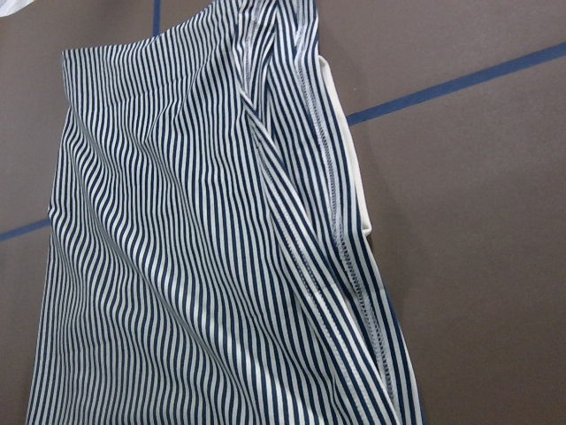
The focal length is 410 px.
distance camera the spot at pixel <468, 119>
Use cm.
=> 28.7 cm.
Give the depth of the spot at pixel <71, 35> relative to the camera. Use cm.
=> 55.9 cm.
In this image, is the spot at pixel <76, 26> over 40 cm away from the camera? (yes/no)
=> Yes.
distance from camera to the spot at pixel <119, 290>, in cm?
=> 36.2 cm.
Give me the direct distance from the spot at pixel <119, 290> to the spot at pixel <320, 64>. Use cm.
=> 26.3 cm.
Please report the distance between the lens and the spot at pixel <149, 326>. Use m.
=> 0.338 m.
